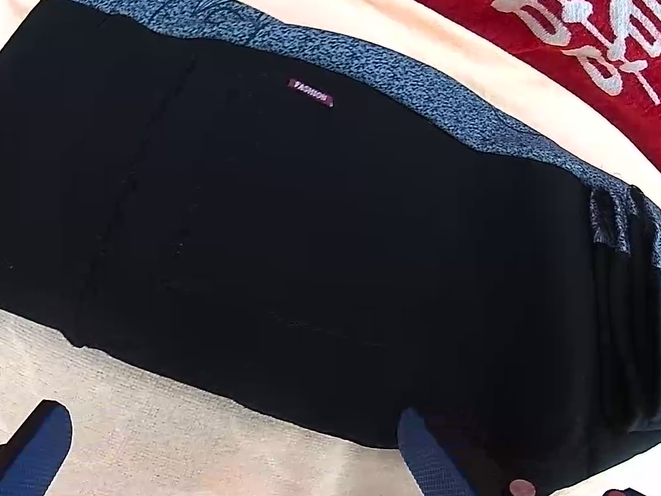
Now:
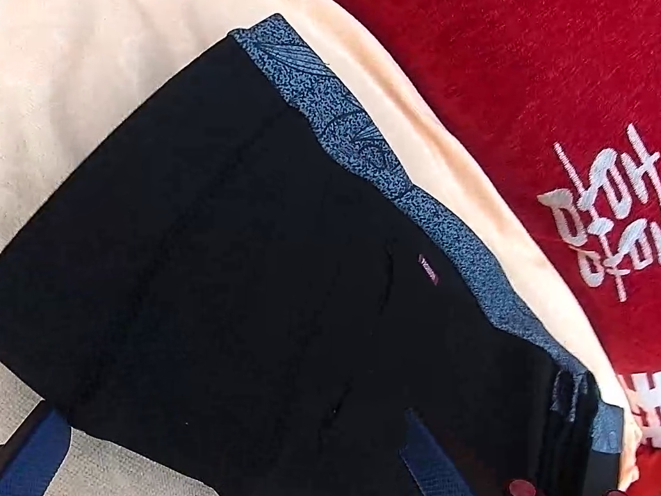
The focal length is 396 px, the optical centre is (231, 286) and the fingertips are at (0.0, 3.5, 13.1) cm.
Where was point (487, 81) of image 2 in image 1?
out of view
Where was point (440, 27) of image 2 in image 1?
out of view
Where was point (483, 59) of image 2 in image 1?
out of view
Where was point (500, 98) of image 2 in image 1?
out of view
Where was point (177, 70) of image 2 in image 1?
[11, 36]
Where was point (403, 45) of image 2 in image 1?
out of view
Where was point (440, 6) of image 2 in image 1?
out of view
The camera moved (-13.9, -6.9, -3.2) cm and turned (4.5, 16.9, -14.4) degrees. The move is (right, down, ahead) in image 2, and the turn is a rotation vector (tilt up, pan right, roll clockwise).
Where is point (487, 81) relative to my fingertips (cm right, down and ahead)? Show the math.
Match in image 1: out of view, so can't triangulate
Depth ~ 20.7 cm
Right of the camera ~ 18.0 cm
Down from the camera ~ -14.5 cm
Offset = (right, down, depth) - fingertips = (18.0, -14.5, 20.7) - (0.0, 3.5, 13.1) = (18.0, -18.0, 7.6) cm
Between the fingers? no
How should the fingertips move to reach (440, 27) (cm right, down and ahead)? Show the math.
Match in image 1: out of view, so can't triangulate
Depth ~ 19.7 cm
Right of the camera ~ 14.1 cm
Down from the camera ~ -17.6 cm
Offset = (right, down, depth) - fingertips = (14.1, -17.6, 19.7) - (0.0, 3.5, 13.1) = (14.1, -21.1, 6.6) cm
Between the fingers? no
